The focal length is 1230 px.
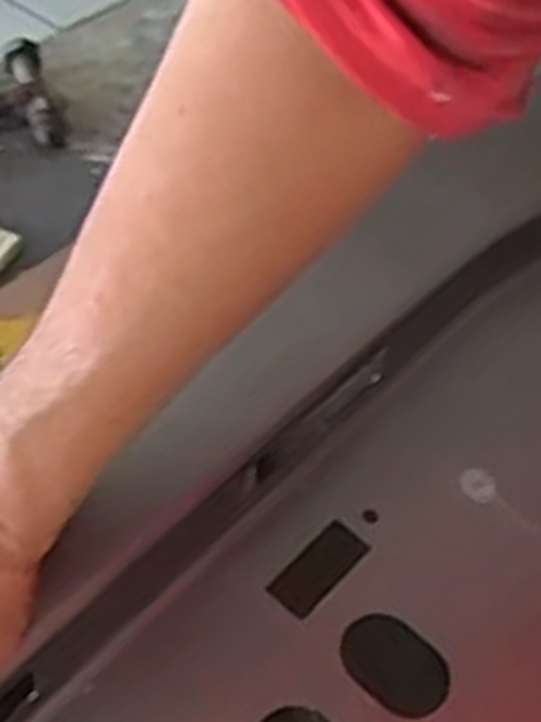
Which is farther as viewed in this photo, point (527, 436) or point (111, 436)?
point (527, 436)

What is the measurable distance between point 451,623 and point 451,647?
11mm

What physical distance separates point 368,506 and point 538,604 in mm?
95

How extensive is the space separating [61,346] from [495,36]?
17.0 cm

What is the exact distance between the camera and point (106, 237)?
0.39 m

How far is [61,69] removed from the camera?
910mm

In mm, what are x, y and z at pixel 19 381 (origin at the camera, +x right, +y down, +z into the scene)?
(-84, 7, 419)

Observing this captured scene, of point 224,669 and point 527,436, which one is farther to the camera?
point 527,436

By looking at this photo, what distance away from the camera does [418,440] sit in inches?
23.57

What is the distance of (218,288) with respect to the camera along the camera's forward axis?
0.38m

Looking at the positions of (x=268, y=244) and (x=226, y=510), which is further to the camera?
(x=226, y=510)

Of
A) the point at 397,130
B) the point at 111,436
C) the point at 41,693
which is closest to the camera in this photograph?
the point at 397,130

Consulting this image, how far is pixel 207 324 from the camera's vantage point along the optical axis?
387 mm

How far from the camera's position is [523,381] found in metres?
0.64

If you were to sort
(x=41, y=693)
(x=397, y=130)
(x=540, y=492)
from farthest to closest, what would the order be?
1. (x=540, y=492)
2. (x=41, y=693)
3. (x=397, y=130)

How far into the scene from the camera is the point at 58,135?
0.85 m

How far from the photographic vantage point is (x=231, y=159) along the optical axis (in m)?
0.36

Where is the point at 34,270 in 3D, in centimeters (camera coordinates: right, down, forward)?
(-14.1, -5.4, 75.1)

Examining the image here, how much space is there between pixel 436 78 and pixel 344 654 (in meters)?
0.29

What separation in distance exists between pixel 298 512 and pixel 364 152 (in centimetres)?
24.4

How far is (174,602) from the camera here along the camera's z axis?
21.06 inches

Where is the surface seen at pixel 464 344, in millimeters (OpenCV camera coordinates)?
(100, -9, 629)

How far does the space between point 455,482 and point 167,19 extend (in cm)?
53.2
